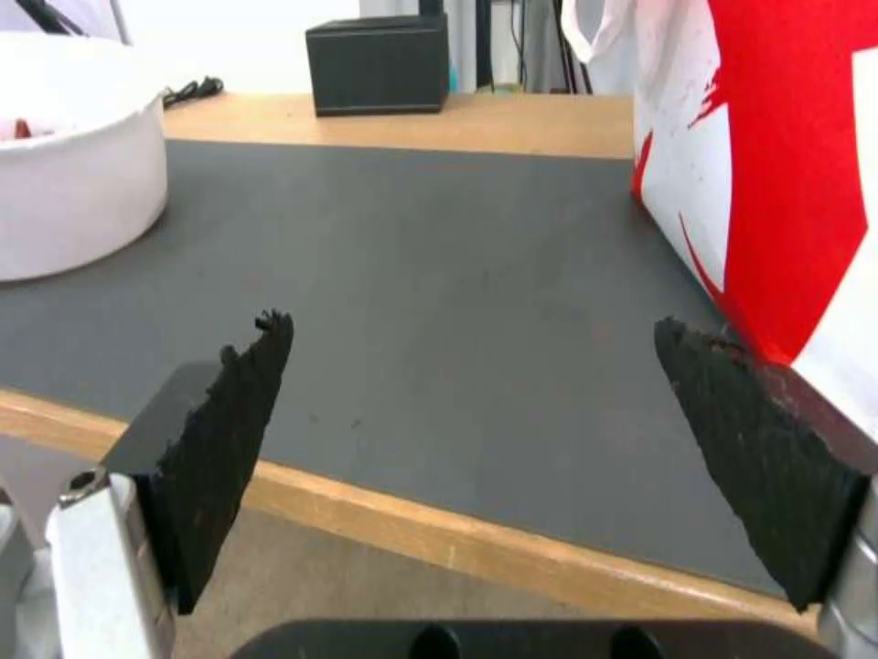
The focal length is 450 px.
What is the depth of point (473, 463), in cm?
22.6
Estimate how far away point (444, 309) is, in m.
0.323
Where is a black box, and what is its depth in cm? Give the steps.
Position in the image: (373, 65)
Opposite edges: (310, 68), (448, 62)
Apparent span = sqrt((448 - 310)**2 + (68 - 62)**2) = 138 px
Real span ~ 21.2 cm
Distance = focal length * real span / apparent span = 450 * 21.2 / 138 = 69.1 cm
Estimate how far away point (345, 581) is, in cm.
114.2
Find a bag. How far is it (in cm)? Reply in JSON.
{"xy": [754, 177], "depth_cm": 22.7}
